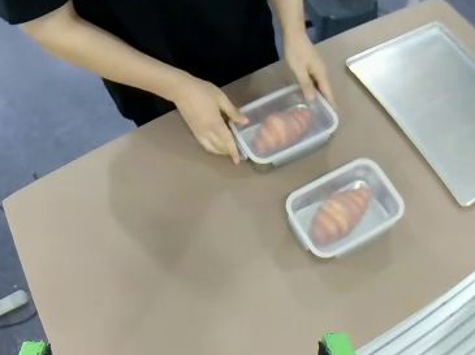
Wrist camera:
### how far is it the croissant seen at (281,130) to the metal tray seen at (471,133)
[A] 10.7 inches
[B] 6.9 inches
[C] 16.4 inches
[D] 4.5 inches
C

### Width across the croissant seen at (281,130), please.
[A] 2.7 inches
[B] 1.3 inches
A

